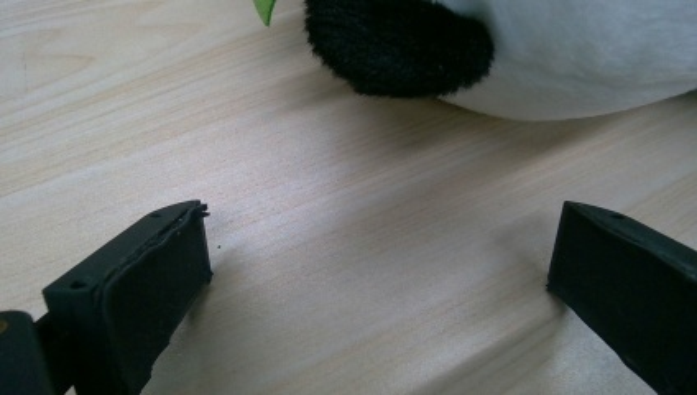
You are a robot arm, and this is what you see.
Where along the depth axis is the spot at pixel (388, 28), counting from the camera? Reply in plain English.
It's roughly 69 millimeters from the lens.

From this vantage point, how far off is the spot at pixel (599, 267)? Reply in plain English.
73 millimeters or so.

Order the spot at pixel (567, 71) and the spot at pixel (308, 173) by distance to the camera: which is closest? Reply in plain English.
The spot at pixel (567, 71) is nearer.

